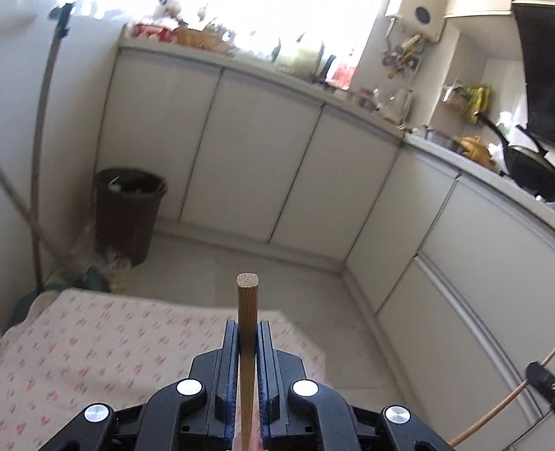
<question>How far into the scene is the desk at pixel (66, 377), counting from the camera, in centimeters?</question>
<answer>about 31.0 centimeters</answer>
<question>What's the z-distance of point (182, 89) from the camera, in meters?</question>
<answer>about 0.961 meters</answer>
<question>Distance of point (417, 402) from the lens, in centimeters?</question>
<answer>about 76.4 centimeters</answer>
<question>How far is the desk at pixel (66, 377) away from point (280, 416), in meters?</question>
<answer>about 0.426 meters</answer>
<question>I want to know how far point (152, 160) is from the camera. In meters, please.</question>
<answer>about 1.057 meters</answer>
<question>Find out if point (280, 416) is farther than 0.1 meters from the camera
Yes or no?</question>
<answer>no</answer>
